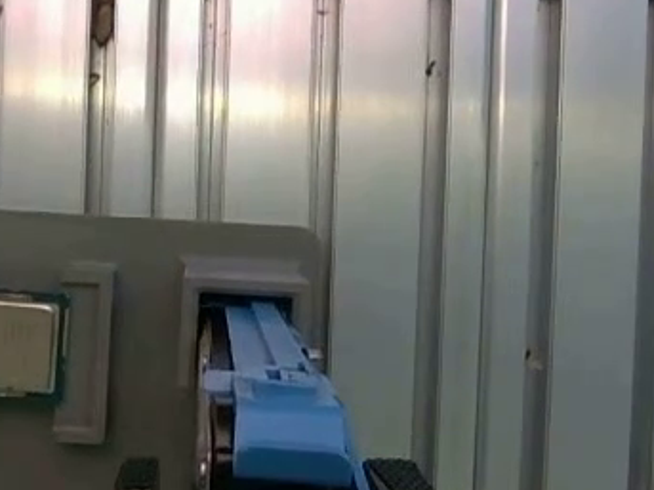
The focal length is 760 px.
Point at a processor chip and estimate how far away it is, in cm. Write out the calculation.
Position in the image: (12, 330)
Endpoints: (4, 394), (15, 292)
Span in the image = √((15 - 4)² + (394 - 292)²) = 103 px
Actual span ≈ 3.4 cm
Depth = focal length × actual span / span in the image = 760 × 3.4 / 103 = 25.1 cm
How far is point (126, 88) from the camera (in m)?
0.269
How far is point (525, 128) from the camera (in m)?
0.271
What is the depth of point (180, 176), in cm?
26.9
